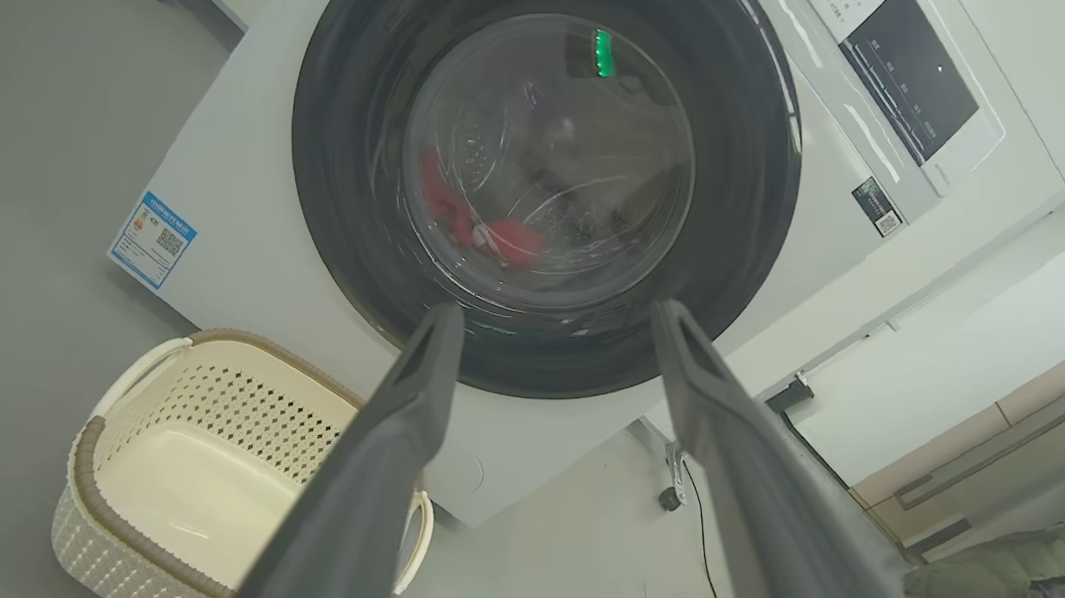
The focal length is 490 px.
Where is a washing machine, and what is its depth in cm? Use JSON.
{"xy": [585, 102], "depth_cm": 47.2}
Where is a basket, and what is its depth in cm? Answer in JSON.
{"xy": [210, 432], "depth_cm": 47.8}
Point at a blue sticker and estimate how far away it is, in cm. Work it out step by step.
Position in the image: (156, 236)
Edges: (127, 223), (179, 259)
Size in pixels = √((179 - 127)² + (259 - 223)²) = 63 px
True size ≈ 6.3 cm
Distance from the camera = focal length × true size / size in pixels = 490 × 6.3 / 63 = 49.0 cm
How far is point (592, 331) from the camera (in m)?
0.494
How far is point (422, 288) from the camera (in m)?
0.470
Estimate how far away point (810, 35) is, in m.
0.403
